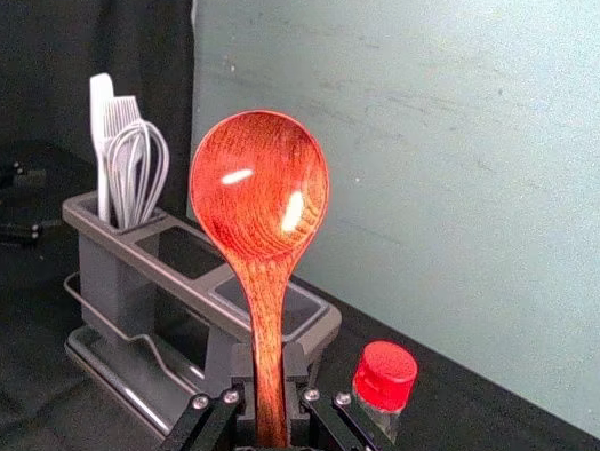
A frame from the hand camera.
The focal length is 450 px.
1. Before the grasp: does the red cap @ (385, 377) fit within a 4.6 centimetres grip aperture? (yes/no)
Yes.
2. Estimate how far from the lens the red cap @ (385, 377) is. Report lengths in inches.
9.1
